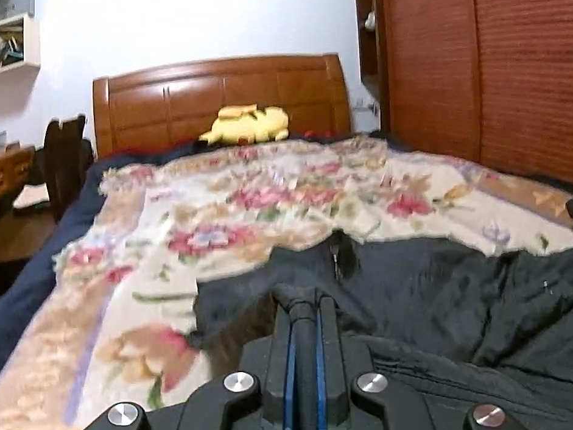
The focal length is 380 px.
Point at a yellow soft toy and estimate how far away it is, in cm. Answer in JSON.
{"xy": [240, 122], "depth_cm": 173.2}
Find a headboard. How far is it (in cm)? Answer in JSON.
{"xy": [162, 106], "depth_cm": 174.6}
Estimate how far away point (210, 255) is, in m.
0.736
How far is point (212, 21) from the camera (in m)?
1.782
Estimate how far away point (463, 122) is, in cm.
134.3
